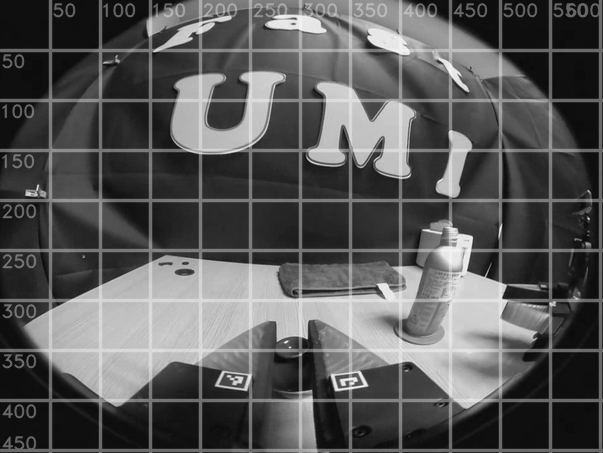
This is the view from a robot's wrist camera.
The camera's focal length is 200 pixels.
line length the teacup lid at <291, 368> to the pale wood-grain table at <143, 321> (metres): 0.276
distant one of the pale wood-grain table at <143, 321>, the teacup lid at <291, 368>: pale wood-grain table
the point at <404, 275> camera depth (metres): 0.617
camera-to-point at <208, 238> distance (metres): 0.586
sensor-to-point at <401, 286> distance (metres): 0.479
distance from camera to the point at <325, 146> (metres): 0.561
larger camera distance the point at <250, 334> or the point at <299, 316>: point at <299, 316>
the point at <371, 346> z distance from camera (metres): 0.230
